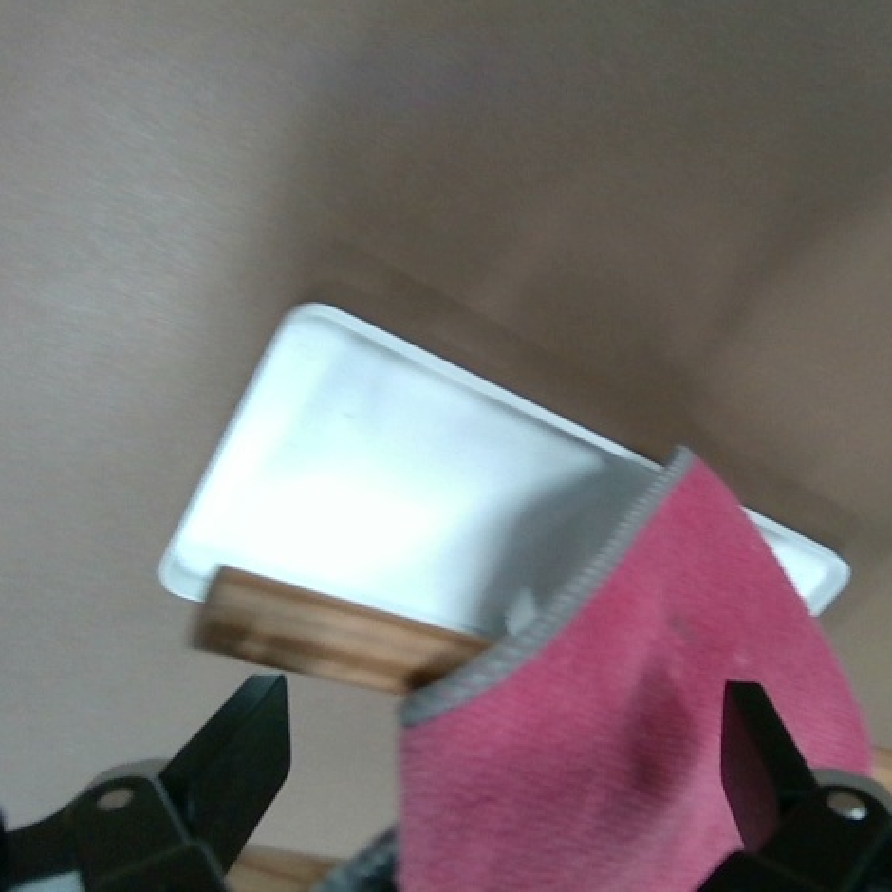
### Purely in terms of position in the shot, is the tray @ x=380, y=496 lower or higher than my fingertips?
In the shot, the tray @ x=380, y=496 appears higher than the fingertips.

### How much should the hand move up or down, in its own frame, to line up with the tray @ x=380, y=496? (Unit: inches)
Shift 1.5 inches up.

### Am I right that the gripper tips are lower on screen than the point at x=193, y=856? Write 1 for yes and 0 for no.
0.

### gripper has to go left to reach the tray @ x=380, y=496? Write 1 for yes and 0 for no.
1

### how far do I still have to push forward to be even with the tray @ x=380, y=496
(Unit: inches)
3.0 inches in the pointing direction.

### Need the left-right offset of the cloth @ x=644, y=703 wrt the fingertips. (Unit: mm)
30 millimetres right.

